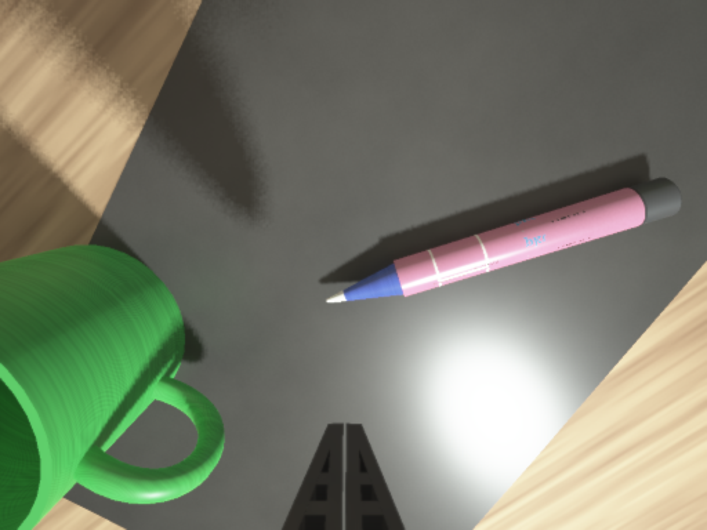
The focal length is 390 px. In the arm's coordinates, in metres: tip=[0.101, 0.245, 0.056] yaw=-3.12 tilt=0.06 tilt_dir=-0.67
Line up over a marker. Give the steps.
Marker: pixel (521, 240)
Spot straight below the gripper: (353, 336)
Error right in the image ≈ 0.065 m
Error up in the image ≈ 0.049 m
Image right, in the arm's axes = (cos(yaw), sin(yaw)) = (cos(-3.12), sin(-3.12)) = (-1.000, -0.022)
Image up, in the arm's axes = (-sin(yaw), cos(yaw)) = (0.022, -1.000)
Move = error right × image right + error up × image up = 0.065 × (-1.000, -0.022) + 0.049 × (0.022, -1.000) = (-0.064, -0.050) m
Goal = tip + move = (0.101, 0.245) + (-0.064, -0.050) = (0.037, 0.195) m
Distance to move = √((-0.064)² + (-0.050)²) = 0.081 m
Already lined up (within 0.02 m)? 0.081 ≥ 0.02, so no
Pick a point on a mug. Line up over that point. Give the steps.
Mug: pixel (89, 381)
Spot straight below the gripper: (353, 336)
Error right in the image ≈ -0.079 m
Error up in the image ≈ 0.010 m, ignoring height (the point only appears below the landing spot because of the viewpoint)
Image right, in the arm's axes = (cos(yaw), sin(yaw)) = (cos(-3.12), sin(-3.12)) = (-1.000, -0.022)
Image up, in the arm's axes = (-sin(yaw), cos(yaw)) = (0.022, -1.000)
Move = error right × image right + error up × image up = -0.079 × (-1.000, -0.022) + 0.010 × (0.022, -1.000) = (0.079, -0.008) m
Goal = tip + move = (0.101, 0.245) + (0.079, -0.008) = (0.180, 0.237) m
Distance to move = √(0.079² + (-0.008)²) = 0.079 m
Already lined up (within 0.02 m)? 0.079 ≥ 0.02, so no
